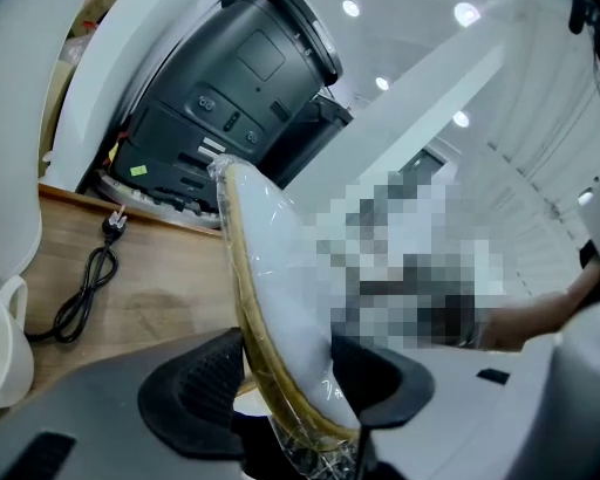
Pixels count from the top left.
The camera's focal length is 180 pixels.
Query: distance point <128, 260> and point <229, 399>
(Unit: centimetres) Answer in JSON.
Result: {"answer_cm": 23.8}
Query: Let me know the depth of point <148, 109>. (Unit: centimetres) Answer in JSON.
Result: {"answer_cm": 39.2}
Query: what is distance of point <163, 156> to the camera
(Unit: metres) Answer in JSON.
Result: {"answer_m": 0.510}
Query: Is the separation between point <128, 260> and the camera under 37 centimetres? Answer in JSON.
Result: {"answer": true}
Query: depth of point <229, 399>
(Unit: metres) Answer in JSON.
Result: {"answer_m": 0.064}
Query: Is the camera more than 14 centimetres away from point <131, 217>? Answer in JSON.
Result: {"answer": true}
